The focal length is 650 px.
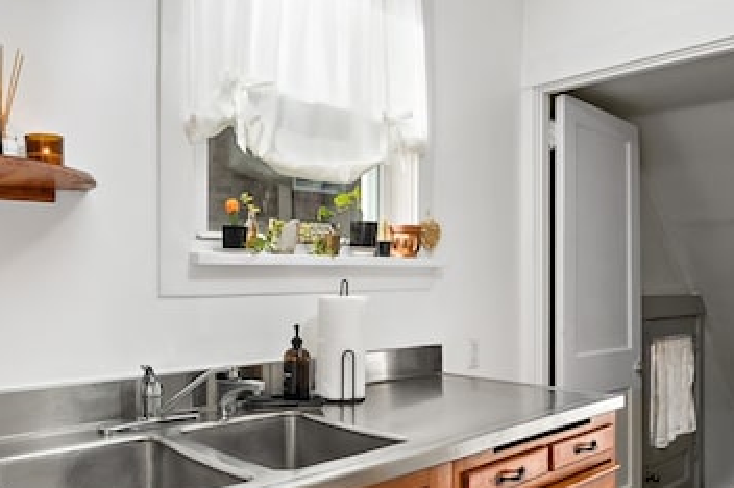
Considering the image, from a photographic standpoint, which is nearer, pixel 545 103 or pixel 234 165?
pixel 234 165

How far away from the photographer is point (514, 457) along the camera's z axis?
5.37 feet

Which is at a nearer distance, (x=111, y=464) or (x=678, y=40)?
(x=111, y=464)

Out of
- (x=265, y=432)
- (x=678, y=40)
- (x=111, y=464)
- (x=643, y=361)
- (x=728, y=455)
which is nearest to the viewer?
(x=111, y=464)

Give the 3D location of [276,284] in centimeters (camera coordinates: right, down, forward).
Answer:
(-28, 13, 197)

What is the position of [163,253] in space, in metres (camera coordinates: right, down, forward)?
(-0.54, 0.02, 1.67)

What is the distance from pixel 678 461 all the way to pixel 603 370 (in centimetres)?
109

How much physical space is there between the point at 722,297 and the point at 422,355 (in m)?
2.45

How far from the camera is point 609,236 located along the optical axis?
10.7ft

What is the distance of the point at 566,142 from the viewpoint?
2979mm

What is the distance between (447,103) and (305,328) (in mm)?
1135

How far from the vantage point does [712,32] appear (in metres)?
2.54

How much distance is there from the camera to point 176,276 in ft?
5.58

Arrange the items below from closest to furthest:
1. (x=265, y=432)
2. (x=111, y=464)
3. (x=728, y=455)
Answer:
(x=111, y=464)
(x=265, y=432)
(x=728, y=455)

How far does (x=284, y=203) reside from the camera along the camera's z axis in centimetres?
215

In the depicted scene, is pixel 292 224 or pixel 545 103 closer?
pixel 292 224

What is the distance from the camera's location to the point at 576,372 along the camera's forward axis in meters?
2.97

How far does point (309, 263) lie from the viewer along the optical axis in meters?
2.03

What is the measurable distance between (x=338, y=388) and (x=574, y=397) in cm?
70

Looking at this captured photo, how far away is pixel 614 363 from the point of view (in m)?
3.22

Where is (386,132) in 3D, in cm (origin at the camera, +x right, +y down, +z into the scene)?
(6, -39, 237)

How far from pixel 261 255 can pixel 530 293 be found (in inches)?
57.0

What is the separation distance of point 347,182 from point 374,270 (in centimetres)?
31
